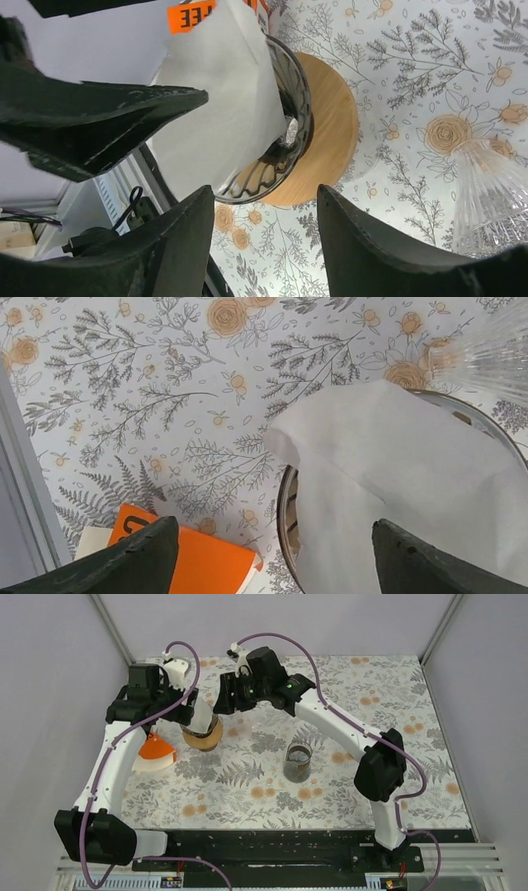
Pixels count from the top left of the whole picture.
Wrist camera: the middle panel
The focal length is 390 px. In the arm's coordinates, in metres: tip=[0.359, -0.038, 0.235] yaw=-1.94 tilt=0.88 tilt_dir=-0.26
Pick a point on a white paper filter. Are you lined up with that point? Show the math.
White paper filter: pixel (405, 483)
Spot straight below the gripper: (305, 500)
Gap right in the picture ~ 0.048 m
Gap up in the picture ~ 0.018 m
Picture right, in the arm's axes = (cos(yaw), sin(yaw)) = (cos(-1.94), sin(-1.94)) = (-0.361, -0.933)
Picture up, in the arm's axes = (-sin(yaw), cos(yaw)) = (0.933, -0.361)
Move = gap right * picture right + gap up * picture up = 0.048 * (-0.361, -0.933) + 0.018 * (0.933, -0.361) = (-0.001, -0.051) m
New position = tip + move = (0.359, -0.038) + (-0.001, -0.051) = (0.358, -0.089) m
Length of the move = sqrt((-0.001)**2 + (-0.051)**2) = 0.051 m
Lined up (within 0.02 m)? 0.051 >= 0.02, so no
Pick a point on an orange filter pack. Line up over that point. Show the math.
Orange filter pack: pixel (188, 577)
Spot straight below the gripper: (305, 500)
Gap right in the picture ~ -0.096 m
Gap up in the picture ~ -0.065 m
Picture right, in the arm's axes = (cos(yaw), sin(yaw)) = (cos(-1.94), sin(-1.94)) = (-0.361, -0.933)
Picture up, in the arm's axes = (-sin(yaw), cos(yaw)) = (0.933, -0.361)
Move = gap right * picture right + gap up * picture up = -0.096 * (-0.361, -0.933) + (-0.065) * (0.933, -0.361) = (-0.026, 0.113) m
New position = tip + move = (0.359, -0.038) + (-0.026, 0.113) = (0.333, 0.075) m
Length of the move = sqrt((-0.026)**2 + 0.113**2) = 0.116 m
Already lined up (within 0.02 m)? 0.116 >= 0.02, so no
